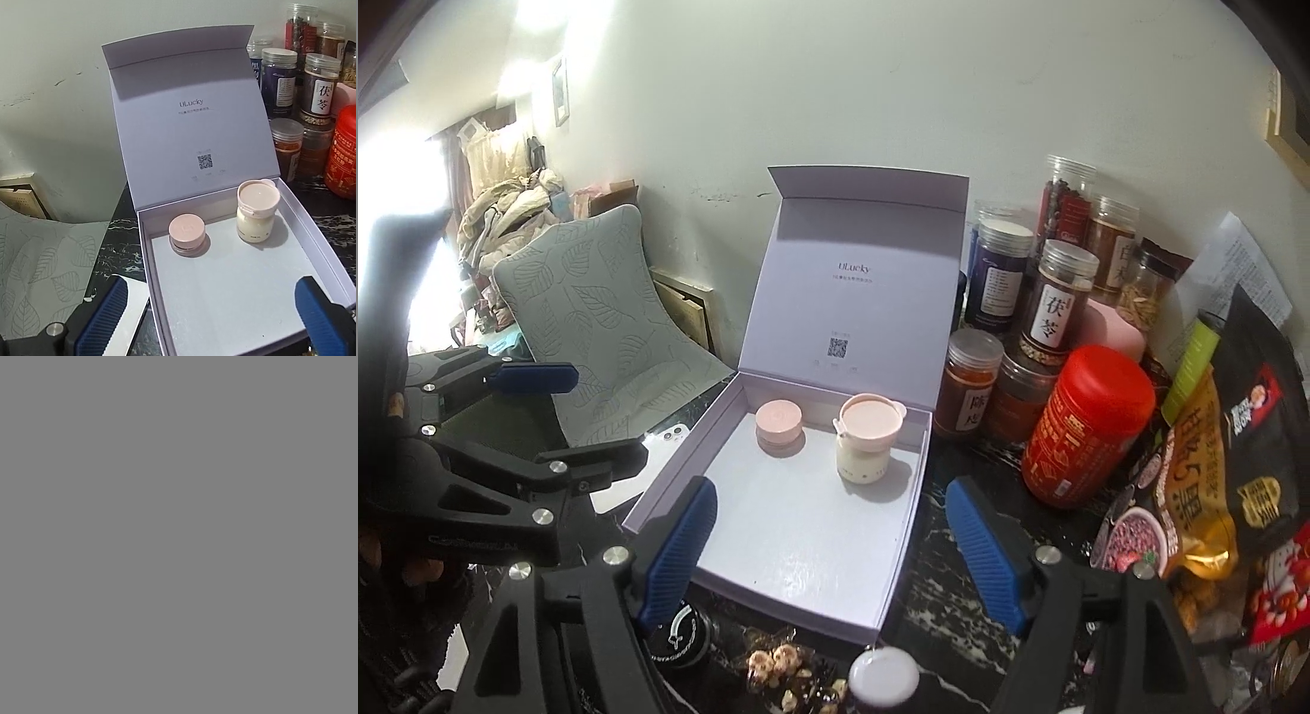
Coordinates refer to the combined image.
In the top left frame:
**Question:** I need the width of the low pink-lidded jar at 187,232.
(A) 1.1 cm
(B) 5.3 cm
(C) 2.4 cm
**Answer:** B

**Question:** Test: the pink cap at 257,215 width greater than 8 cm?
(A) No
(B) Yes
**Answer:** A

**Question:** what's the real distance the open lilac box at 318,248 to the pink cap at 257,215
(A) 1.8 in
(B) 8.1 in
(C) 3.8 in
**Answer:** C

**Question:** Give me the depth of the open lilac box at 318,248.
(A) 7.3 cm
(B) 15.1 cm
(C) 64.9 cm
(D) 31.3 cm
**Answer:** D

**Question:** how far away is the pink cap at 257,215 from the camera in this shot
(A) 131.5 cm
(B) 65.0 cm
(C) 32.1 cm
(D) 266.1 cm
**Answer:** C

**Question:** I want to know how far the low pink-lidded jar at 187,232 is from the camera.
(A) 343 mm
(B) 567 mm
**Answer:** A

